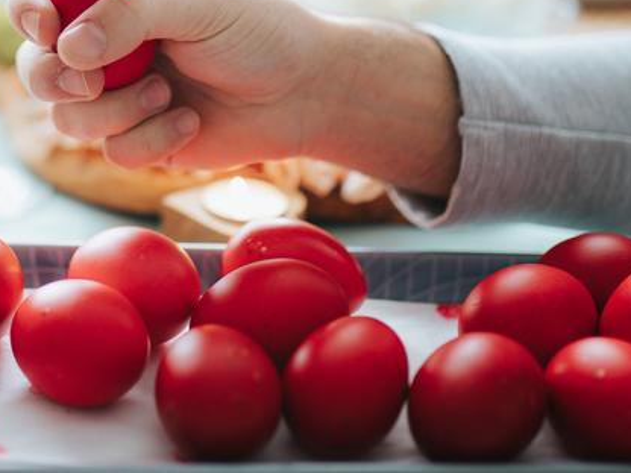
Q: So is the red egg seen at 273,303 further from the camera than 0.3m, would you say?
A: yes
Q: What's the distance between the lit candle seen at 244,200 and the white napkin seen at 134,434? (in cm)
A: Somewhere around 18.8cm.
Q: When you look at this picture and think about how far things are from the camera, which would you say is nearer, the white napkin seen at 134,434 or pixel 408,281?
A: It looks like the white napkin seen at 134,434 is nearer.
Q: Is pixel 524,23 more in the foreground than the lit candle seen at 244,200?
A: no
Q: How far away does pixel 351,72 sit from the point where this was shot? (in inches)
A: About 27.2in.
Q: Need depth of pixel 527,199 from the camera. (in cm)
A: Roughly 67.4cm.
